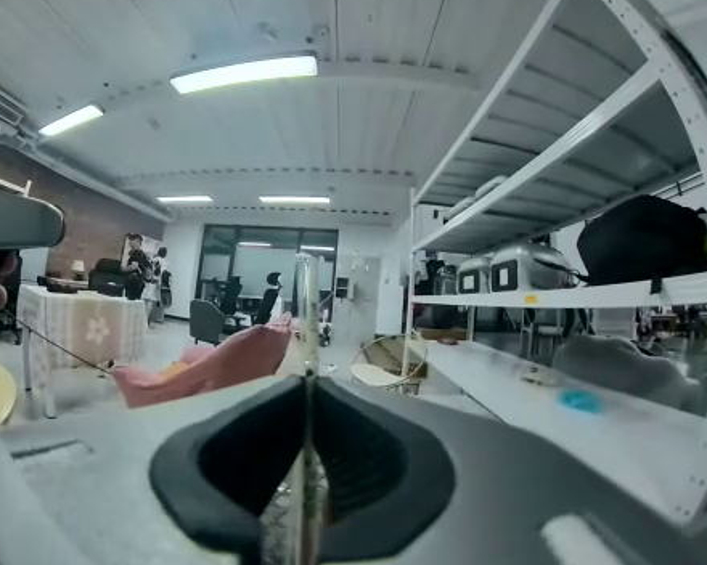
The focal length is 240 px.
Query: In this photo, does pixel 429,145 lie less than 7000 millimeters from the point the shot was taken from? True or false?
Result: True.
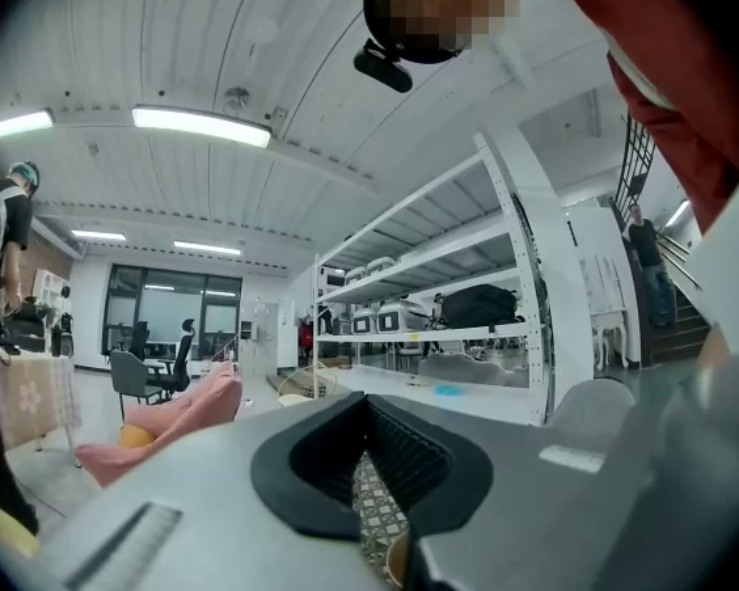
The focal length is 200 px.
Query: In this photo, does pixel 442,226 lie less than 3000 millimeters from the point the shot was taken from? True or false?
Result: True.
